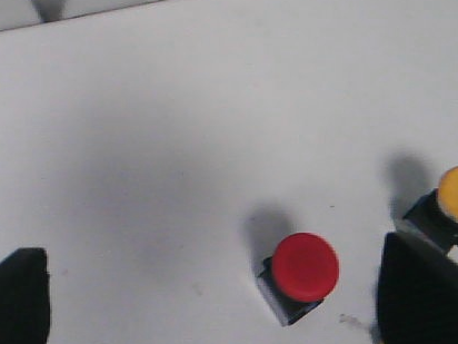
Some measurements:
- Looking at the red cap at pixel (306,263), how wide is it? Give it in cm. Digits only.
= 3.5
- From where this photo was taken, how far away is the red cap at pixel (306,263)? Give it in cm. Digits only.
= 29.2
